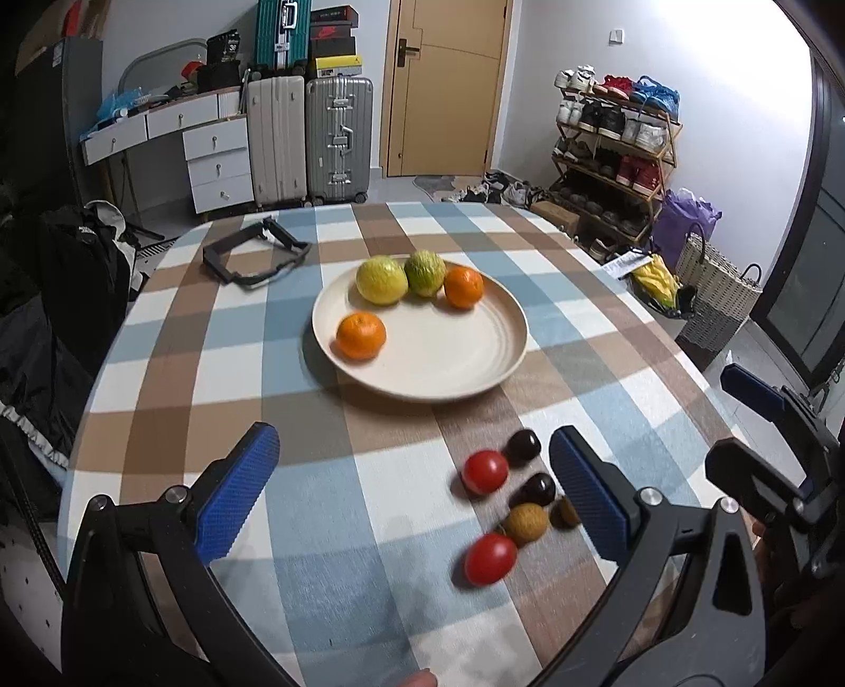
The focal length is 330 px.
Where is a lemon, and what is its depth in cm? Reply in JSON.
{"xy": [379, 277], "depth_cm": 30.7}
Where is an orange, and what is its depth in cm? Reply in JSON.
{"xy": [362, 335], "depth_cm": 25.7}
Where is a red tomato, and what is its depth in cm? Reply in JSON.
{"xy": [491, 556], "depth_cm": 14.4}
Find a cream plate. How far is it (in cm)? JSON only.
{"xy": [441, 354], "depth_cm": 29.0}
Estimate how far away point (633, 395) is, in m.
0.27
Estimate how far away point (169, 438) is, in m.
0.20
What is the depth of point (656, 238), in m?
1.10
